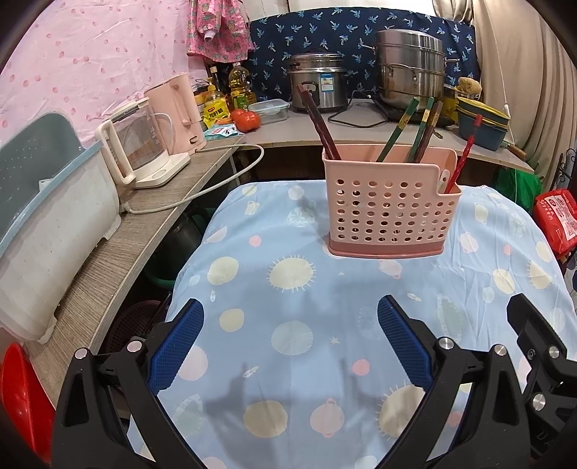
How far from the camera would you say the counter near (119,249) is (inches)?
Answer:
12.2 inches.
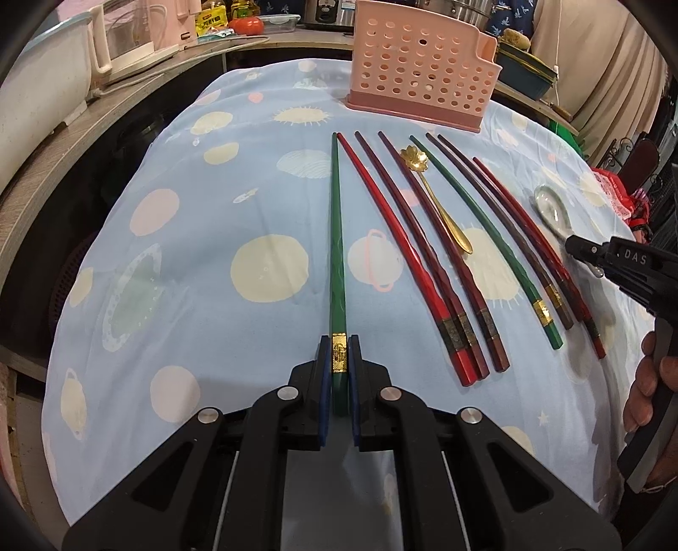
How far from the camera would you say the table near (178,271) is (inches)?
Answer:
5.4 inches.
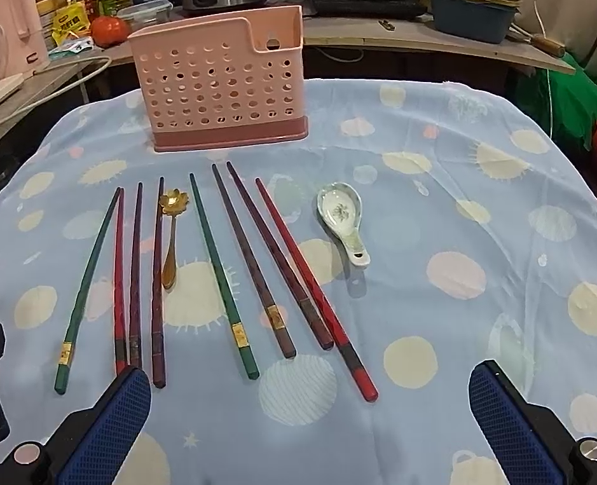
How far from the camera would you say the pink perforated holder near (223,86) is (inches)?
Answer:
15.4 inches.
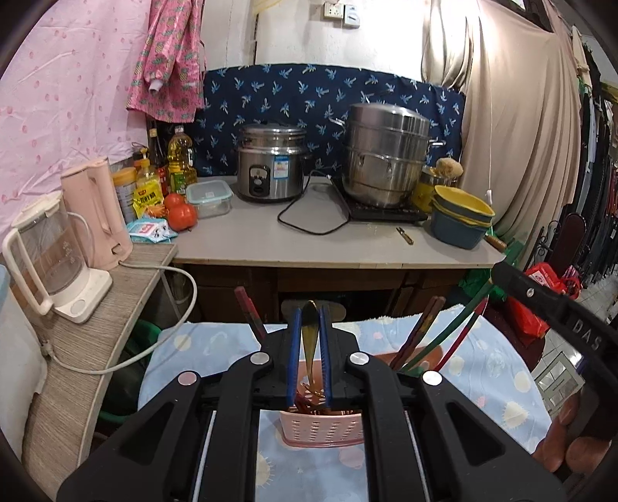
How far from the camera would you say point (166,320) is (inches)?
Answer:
23.5 inches.
